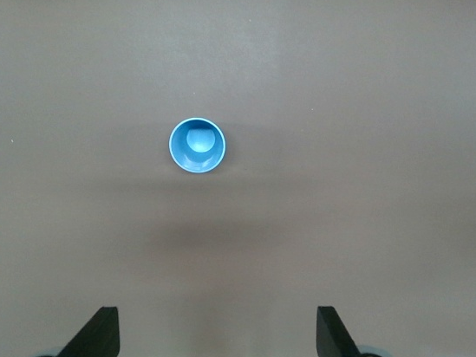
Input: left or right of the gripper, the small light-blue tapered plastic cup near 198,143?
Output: left
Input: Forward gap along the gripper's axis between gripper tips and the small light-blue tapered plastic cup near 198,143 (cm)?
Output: 40.6
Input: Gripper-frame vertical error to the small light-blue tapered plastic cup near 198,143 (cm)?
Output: 9.9 up
